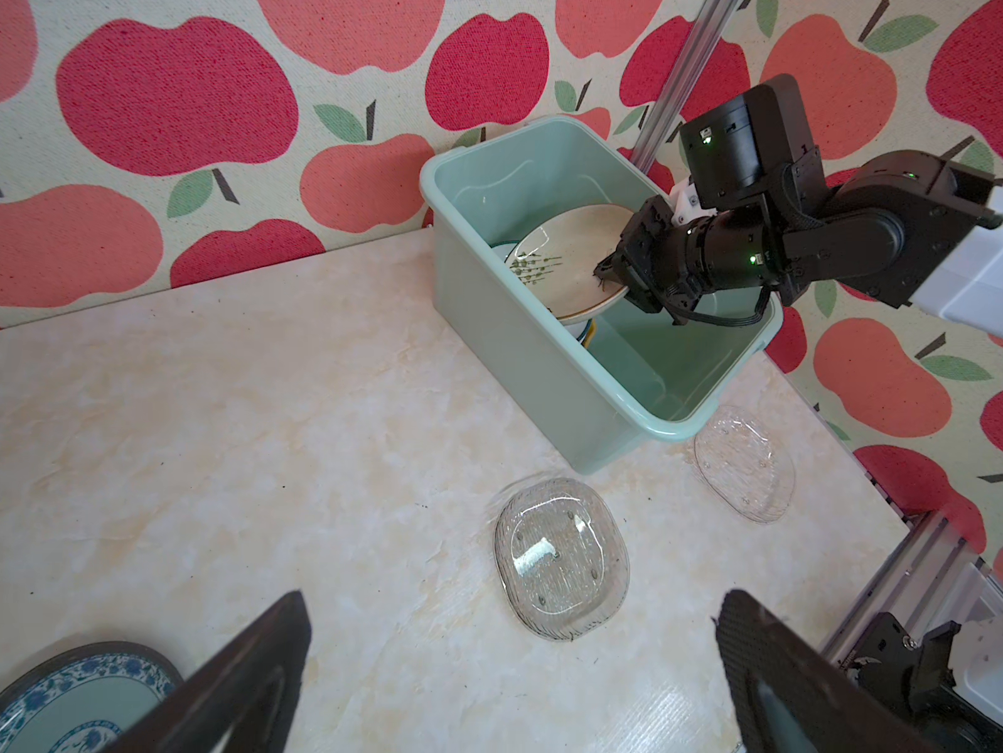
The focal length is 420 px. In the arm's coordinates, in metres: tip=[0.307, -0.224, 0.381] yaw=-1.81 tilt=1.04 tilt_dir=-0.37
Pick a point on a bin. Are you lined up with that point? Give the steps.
Bin: at (606, 388)
Where the gripper would land if lowered vertically: (429, 642)
Error right in the picture ≈ 0.122 m
Error up in the picture ≈ 0.167 m
Picture right, in the arm's axes = (cos(yaw), sin(yaw)) = (cos(-1.81), sin(-1.81)) = (-0.237, -0.972)
Picture up, in the arm's axes = (-sin(yaw), cos(yaw)) = (0.972, -0.237)
Move = error right × picture right + error up × picture up = 0.122 × (-0.237, -0.972) + 0.167 × (0.972, -0.237) = (0.133, -0.158) m
New position = tip + move = (0.307, -0.224) + (0.133, -0.158) = (0.440, -0.382) m
Distance to move = √(0.133² + (-0.158)²) = 0.207 m
Lined up (within 0.02 m)? 0.207 ≥ 0.02, so no
